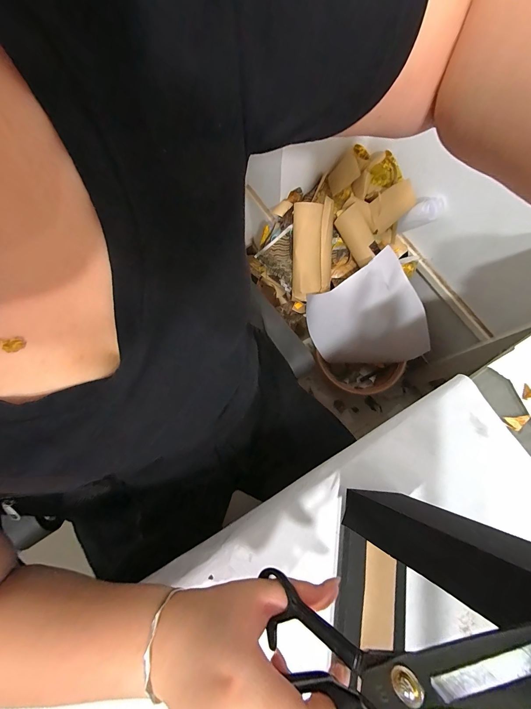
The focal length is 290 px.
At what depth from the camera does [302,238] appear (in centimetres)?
72.1

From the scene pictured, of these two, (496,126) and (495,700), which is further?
(496,126)

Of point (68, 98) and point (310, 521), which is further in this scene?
point (310, 521)

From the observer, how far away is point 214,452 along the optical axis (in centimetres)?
42.8

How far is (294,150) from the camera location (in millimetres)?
602

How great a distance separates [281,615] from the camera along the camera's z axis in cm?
22.4

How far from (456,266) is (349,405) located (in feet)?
1.834

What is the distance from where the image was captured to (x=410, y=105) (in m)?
0.199

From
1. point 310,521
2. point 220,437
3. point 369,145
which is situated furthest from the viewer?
point 369,145

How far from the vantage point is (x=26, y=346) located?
18.9 cm

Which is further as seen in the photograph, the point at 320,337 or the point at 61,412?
the point at 320,337

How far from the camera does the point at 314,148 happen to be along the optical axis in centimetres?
62.9

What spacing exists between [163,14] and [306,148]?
0.569 m

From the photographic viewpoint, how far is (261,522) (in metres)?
0.348

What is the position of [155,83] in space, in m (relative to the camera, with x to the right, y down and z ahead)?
(-0.064, -0.157, 0.168)

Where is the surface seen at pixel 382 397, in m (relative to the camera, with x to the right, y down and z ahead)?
(0.413, 0.151, 1.031)

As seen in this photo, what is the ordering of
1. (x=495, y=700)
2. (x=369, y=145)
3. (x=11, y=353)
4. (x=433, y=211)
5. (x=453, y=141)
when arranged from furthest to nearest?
(x=369, y=145)
(x=433, y=211)
(x=453, y=141)
(x=11, y=353)
(x=495, y=700)

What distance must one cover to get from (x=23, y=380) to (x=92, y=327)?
56mm

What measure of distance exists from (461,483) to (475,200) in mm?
550

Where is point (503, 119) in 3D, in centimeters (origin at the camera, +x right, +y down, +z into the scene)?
(12.8, -12.7, 15.7)

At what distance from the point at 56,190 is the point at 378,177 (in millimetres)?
782

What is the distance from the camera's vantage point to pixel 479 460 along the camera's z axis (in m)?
0.350

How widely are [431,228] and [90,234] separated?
762 mm
